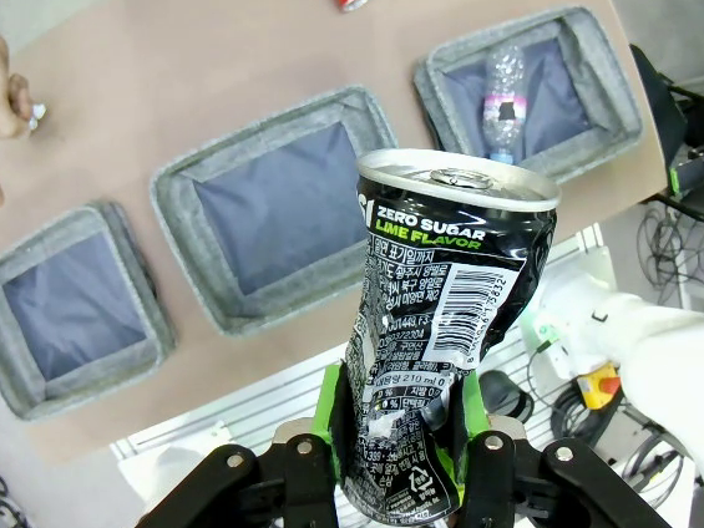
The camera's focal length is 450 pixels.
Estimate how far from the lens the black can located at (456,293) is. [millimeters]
approximately 109 millimeters
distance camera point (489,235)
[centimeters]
approximately 9.9 centimeters
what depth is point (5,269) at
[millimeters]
approximately 519 millimeters
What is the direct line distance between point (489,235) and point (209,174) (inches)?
approximately 20.1 inches
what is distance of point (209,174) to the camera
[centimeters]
approximately 55.1 centimeters
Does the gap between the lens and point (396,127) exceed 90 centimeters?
no
